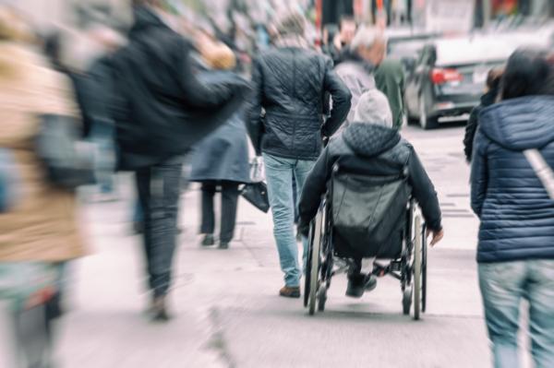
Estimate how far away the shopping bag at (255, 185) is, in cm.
2650.0
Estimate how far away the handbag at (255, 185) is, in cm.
2650.0
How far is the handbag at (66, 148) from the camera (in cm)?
1500.0
